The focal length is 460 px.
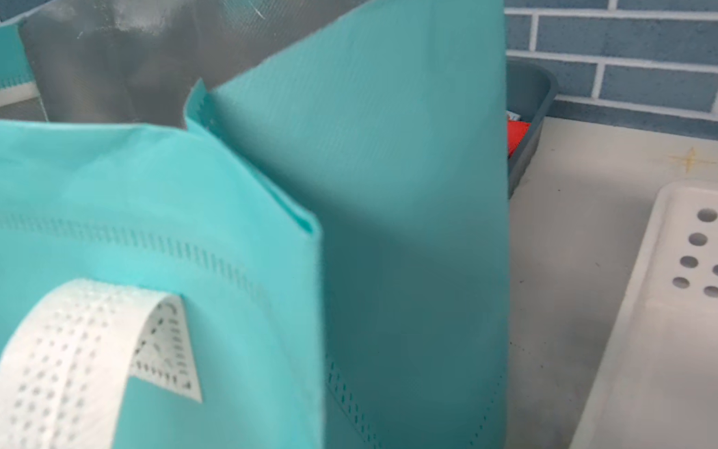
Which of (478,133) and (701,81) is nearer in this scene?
(478,133)

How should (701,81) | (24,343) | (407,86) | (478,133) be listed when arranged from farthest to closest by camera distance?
(701,81), (478,133), (407,86), (24,343)

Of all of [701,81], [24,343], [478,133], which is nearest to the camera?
[24,343]

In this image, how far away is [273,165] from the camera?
0.269ft

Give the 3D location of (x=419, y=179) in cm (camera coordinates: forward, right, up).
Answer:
(10.6, 1.2, 0.9)

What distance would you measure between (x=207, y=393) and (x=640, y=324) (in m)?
0.317

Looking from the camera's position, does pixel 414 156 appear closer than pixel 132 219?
No

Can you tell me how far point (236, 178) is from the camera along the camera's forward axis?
68mm

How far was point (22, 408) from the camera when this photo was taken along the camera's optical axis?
0.238 feet

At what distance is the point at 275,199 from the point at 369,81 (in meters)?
0.036

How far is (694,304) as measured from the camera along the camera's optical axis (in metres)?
0.336

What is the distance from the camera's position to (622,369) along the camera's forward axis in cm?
31.2

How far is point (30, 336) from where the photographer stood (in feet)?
0.250

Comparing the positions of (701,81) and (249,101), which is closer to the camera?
(249,101)

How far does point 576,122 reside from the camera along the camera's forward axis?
1.671 ft

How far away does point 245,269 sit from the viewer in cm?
7.6

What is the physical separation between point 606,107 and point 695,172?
0.111 meters

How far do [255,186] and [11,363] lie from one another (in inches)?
2.20

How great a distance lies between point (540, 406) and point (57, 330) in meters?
0.286

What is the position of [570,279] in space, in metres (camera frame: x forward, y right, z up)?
(0.368, 0.147, -0.036)

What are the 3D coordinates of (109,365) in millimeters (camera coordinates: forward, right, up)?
(77, -45, -24)

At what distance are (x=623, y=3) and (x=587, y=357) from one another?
0.308 m

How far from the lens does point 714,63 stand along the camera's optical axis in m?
0.449
